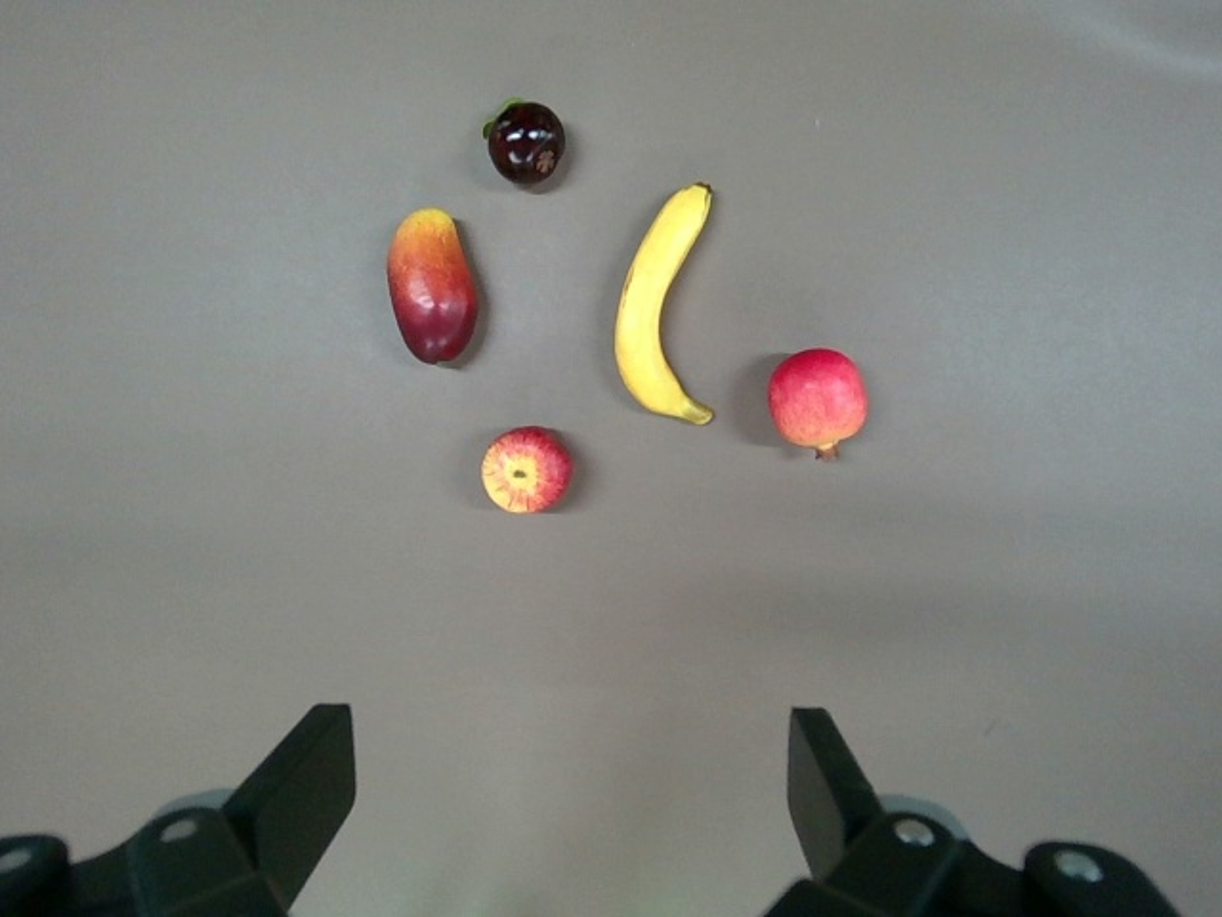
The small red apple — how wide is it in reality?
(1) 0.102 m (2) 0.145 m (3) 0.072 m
(3)
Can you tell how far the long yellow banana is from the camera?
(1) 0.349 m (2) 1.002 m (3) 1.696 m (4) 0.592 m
(4)
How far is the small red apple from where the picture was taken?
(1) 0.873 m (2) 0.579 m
(2)
